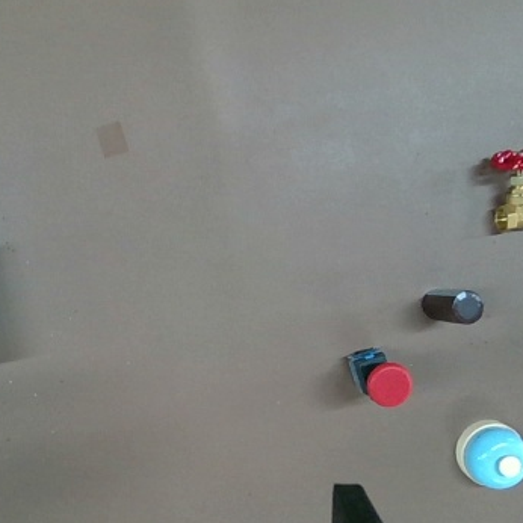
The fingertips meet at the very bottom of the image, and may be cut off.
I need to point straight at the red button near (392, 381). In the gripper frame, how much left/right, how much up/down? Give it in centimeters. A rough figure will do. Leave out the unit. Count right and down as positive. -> [+17, +6]
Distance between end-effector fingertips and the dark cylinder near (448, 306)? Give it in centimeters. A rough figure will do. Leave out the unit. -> 43
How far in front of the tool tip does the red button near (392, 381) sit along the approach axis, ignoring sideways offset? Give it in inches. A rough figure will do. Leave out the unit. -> 13
